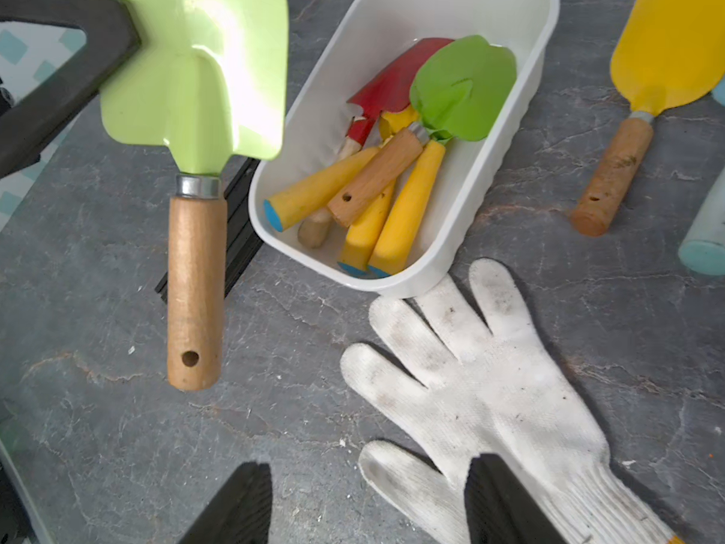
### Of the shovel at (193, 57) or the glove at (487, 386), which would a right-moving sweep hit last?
the glove

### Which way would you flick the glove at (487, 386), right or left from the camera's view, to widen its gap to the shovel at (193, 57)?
right

